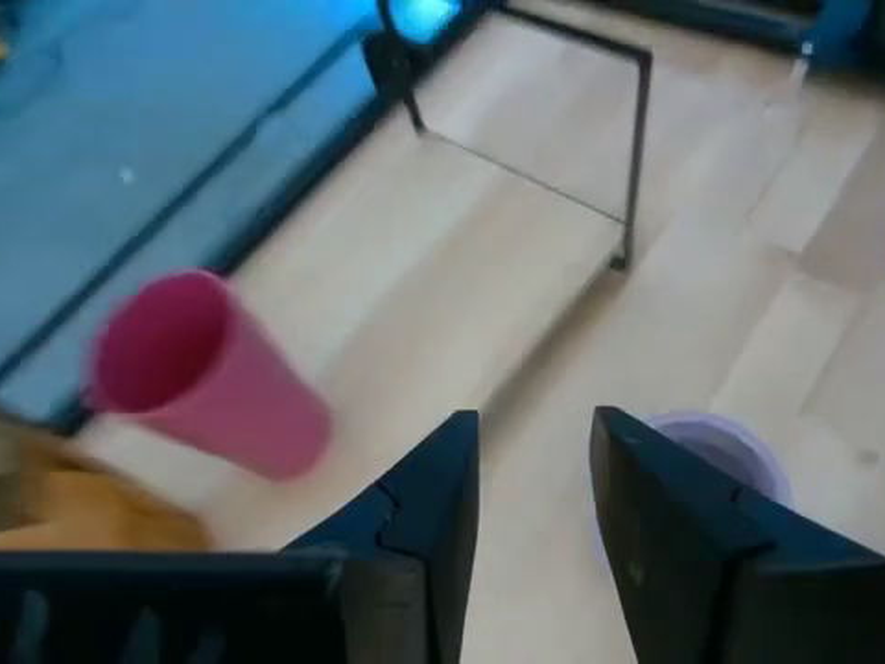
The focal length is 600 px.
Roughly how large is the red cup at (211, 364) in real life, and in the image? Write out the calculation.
Actual size ≈ 13.0 cm
Edge pixels: (107, 321), (327, 412)
Size in the image = √((327 - 107)² + (412 - 321)²) = 238 px
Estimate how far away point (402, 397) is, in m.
0.38
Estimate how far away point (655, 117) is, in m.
0.52
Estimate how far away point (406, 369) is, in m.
0.39
